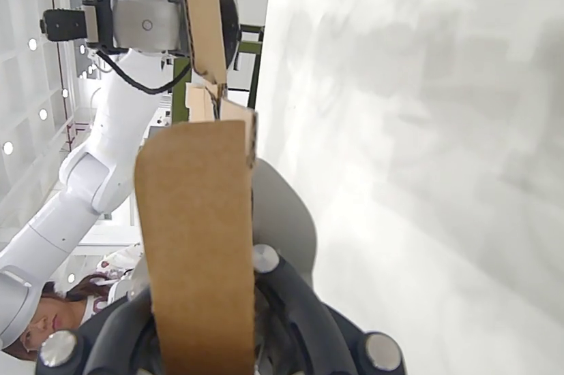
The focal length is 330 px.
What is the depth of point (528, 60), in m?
0.156
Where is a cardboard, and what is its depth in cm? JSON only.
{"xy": [194, 169], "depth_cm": 7.1}
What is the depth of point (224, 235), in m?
0.073
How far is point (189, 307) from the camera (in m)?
0.076
